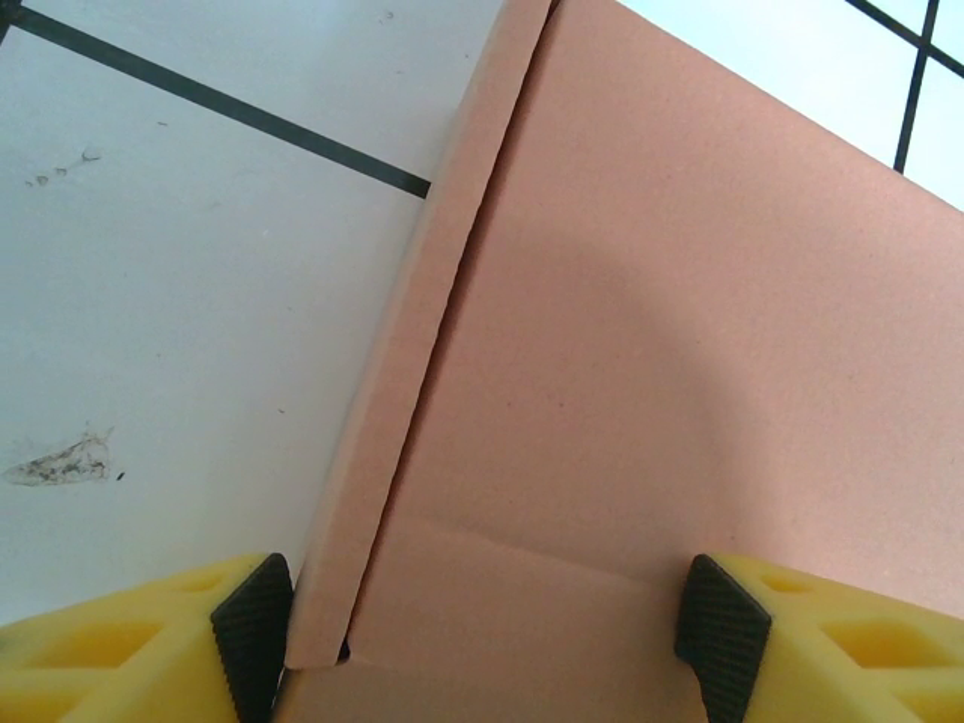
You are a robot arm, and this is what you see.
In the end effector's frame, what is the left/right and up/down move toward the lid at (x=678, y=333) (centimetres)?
2.7 to the right, 3.8 up

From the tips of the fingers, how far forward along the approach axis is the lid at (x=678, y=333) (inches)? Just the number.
0.4

